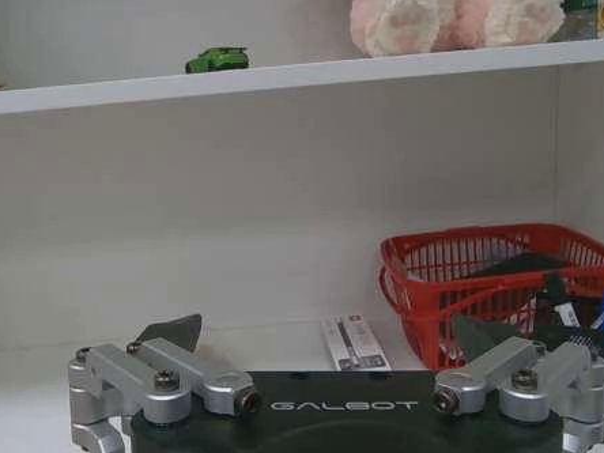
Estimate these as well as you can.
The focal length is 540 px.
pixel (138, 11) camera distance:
64.1 cm
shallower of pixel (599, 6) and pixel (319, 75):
pixel (319, 75)
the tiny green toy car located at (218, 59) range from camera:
49.6 cm
